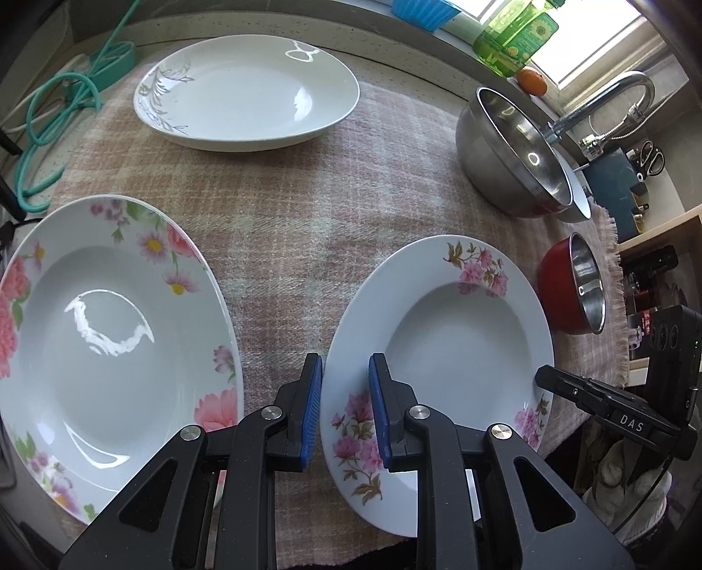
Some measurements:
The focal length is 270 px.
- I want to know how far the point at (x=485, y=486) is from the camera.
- In this image, the depth of the point at (x=485, y=486) is roughly 0.056 metres.
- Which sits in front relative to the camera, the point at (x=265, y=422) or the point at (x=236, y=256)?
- Of the two, the point at (x=265, y=422) and the point at (x=236, y=256), the one nearest the camera is the point at (x=265, y=422).
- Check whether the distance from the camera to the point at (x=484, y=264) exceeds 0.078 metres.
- Yep.
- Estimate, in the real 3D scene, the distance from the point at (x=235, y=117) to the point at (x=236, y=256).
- The distance of the point at (x=235, y=117) from the point at (x=236, y=256) is about 0.117 metres.
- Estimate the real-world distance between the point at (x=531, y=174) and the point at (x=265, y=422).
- The point at (x=531, y=174) and the point at (x=265, y=422) sit about 0.225 metres from each other.
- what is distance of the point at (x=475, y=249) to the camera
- The picture puts the point at (x=475, y=249) at a depth of 0.169 metres.
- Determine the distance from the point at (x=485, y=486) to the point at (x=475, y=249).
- From the point at (x=485, y=486) to the point at (x=475, y=249) it is 0.150 metres.
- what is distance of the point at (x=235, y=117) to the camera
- The point at (x=235, y=117) appears at a camera distance of 0.162 metres.
